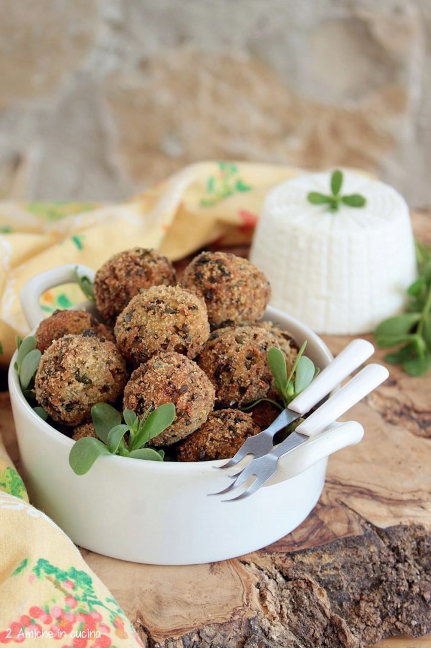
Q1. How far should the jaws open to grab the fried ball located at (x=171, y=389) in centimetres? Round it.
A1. 4

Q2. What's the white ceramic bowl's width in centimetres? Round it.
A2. 14

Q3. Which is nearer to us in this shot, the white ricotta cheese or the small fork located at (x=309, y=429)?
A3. small fork

